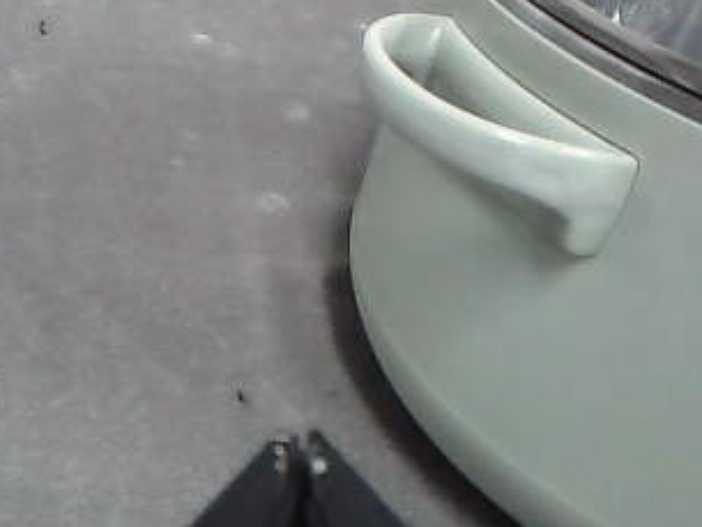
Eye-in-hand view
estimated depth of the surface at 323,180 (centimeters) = 42.3
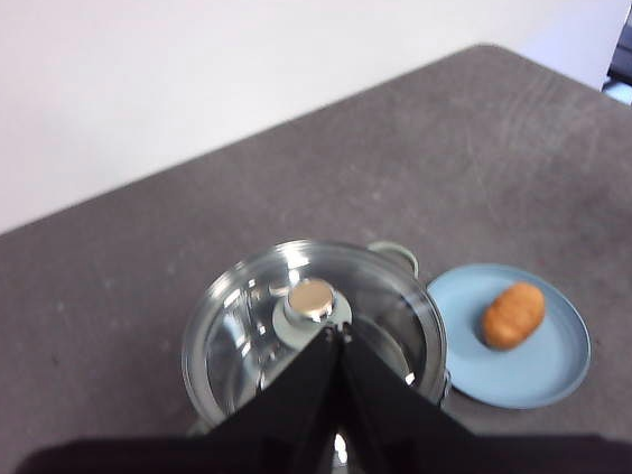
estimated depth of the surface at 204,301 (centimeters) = 50.7
